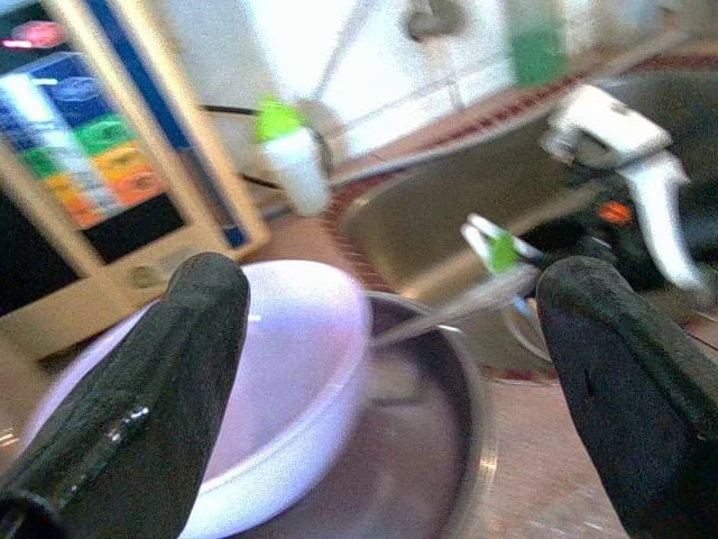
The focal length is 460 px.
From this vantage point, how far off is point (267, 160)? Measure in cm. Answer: 40.8cm
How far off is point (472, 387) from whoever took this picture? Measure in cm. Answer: 18.4cm
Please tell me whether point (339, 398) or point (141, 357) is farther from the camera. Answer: Point (339, 398)
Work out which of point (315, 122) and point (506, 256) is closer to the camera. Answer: Point (506, 256)
